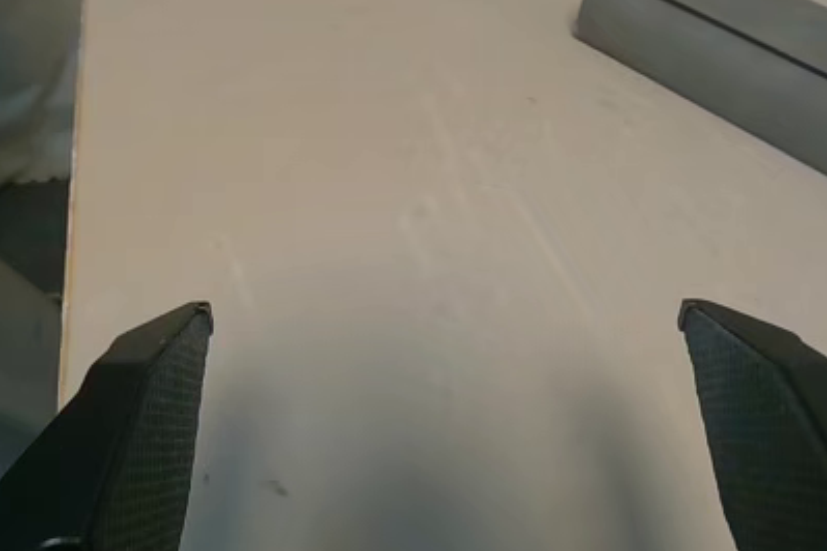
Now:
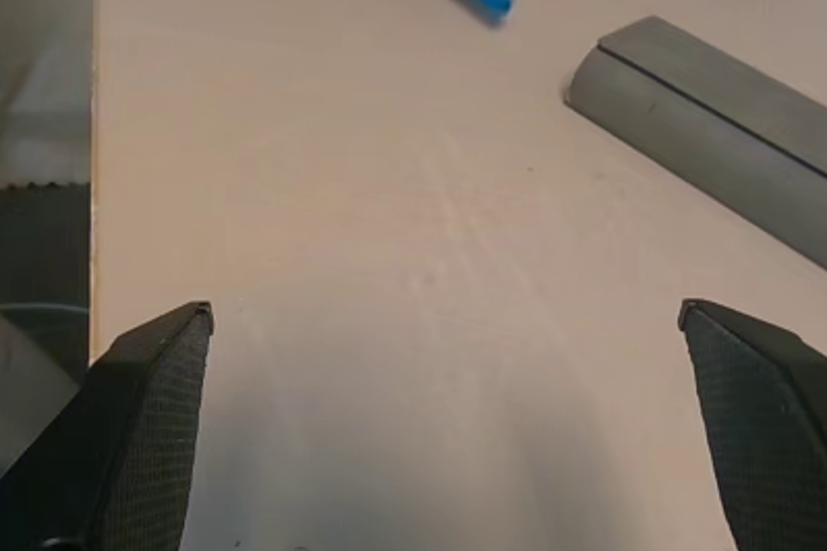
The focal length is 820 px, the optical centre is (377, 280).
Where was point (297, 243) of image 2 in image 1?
[299, 179]
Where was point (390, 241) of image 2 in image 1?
[395, 174]
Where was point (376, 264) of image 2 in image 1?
[379, 196]
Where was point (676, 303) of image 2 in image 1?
[694, 225]
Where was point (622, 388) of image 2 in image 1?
[636, 309]
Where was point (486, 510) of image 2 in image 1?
[490, 430]
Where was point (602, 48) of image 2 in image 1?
out of view
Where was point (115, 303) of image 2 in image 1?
[115, 241]
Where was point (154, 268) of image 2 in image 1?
[155, 207]
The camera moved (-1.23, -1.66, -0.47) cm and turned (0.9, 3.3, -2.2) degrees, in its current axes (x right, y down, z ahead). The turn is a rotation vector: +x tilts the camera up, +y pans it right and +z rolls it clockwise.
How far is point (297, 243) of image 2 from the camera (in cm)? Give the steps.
In image 1: (299, 179)
Lens distortion: small
With the camera's turn undone = (299, 179) rotated by (-0.9, -3.3, 2.2) degrees = (255, 188)
Shift in y = 188 − 243 = -55 px
Pixels from centre = 188 − 280 = -92 px
Depth = (focal length × move down − pixels from centre × move ahead) ÷ shift = (820 × (-1.66) − (-92) × (-0.47)) ÷ (-55) = (-1361.2 − 43.24) ÷ (-55) = -1404.44 ÷ (-55) = 25.5 cm
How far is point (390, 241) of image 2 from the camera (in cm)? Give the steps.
In image 1: (395, 174)
Lens distortion: small
With the camera's turn undone = (395, 174) rotated by (-0.9, -3.3, 2.2) degrees = (352, 187)
Shift in y = 187 − 241 = -54 px
Pixels from centre = 187 − 280 = -93 px
Depth = (focal length × move down − pixels from centre × move ahead) ÷ shift = (820 × (-1.66) − (-93) × (-0.47)) ÷ (-54) = (-1361.2 − 43.71) ÷ (-54) = -1404.91 ÷ (-54) = 26.0 cm
